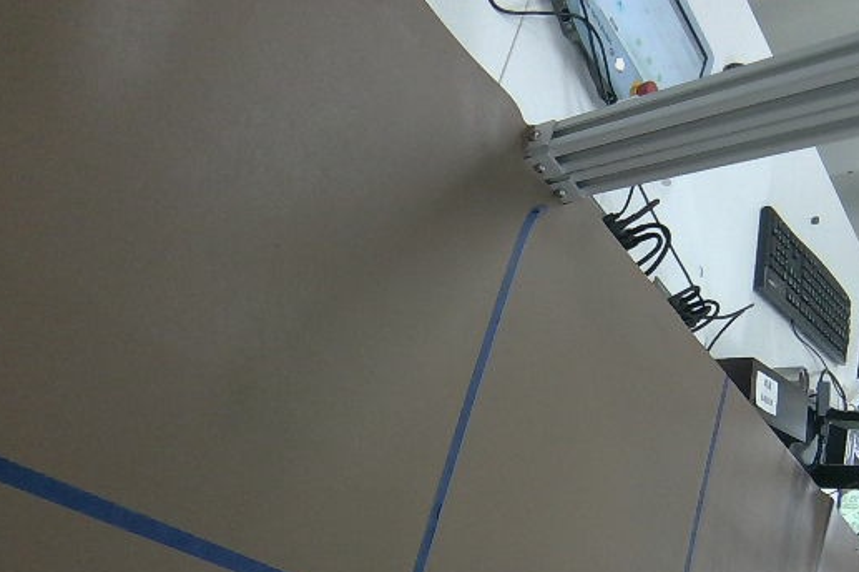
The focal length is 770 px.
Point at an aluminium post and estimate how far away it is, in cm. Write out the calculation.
Location: (693, 115)
Endpoints: (747, 65), (773, 153)
Apparent size = √((773 - 747)² + (153 - 65)²) = 92 px
Actual size ≈ 6.2 cm
Distance from the camera = focal length · actual size / apparent size = 770 · 6.2 / 92 = 51.9 cm
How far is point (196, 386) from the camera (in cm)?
41.3
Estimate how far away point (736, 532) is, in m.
0.928
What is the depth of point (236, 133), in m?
0.432
